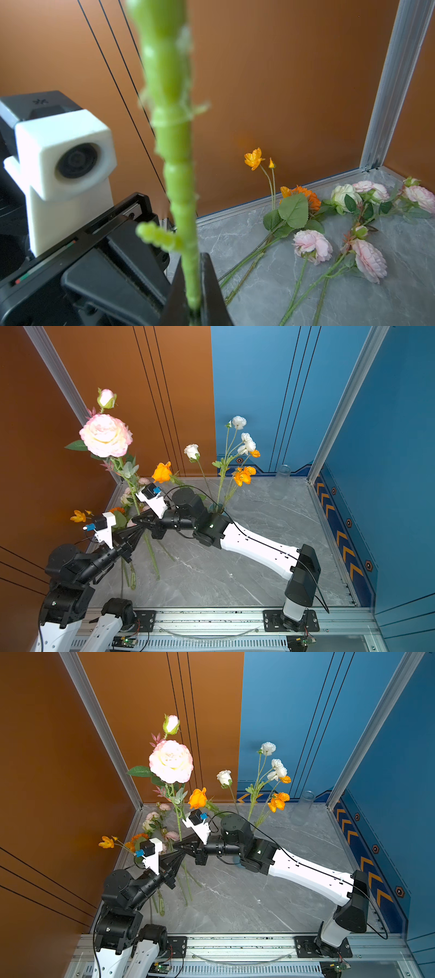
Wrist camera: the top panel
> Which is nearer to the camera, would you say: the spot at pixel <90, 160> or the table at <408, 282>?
spot at pixel <90, 160>
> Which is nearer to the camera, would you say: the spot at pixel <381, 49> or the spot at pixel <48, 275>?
spot at pixel <48, 275>
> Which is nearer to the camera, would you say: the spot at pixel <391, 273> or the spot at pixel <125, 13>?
spot at pixel <125, 13>
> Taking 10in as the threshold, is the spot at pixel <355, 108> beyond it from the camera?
Yes.
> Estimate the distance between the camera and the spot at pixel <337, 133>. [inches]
24.2
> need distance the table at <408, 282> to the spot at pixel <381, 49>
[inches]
19.7
